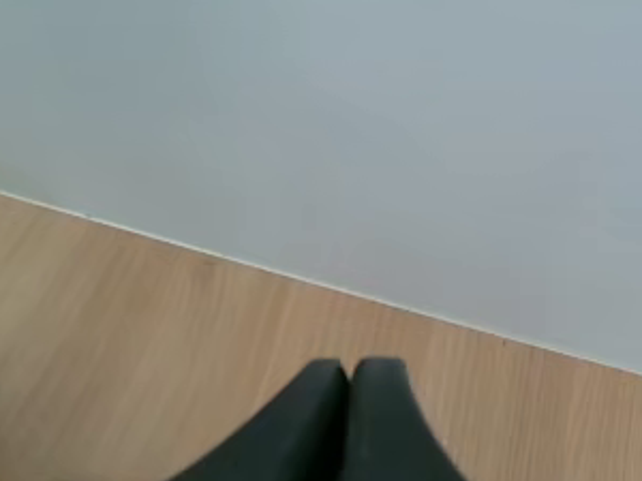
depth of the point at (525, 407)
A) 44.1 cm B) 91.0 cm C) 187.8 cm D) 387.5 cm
A)
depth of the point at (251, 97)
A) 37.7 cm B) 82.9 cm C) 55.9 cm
A)
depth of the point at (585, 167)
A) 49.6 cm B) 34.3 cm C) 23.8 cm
B)
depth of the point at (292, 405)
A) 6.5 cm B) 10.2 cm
B)
